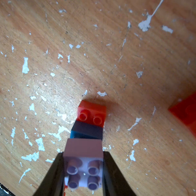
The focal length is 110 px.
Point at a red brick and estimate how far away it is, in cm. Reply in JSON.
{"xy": [91, 113], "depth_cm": 12.1}
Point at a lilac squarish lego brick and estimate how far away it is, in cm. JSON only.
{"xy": [83, 169], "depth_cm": 8.9}
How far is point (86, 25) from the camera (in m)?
0.115
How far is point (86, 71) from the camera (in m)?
0.128
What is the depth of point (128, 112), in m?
0.132
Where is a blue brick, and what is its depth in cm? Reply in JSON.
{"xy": [86, 131], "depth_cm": 11.2}
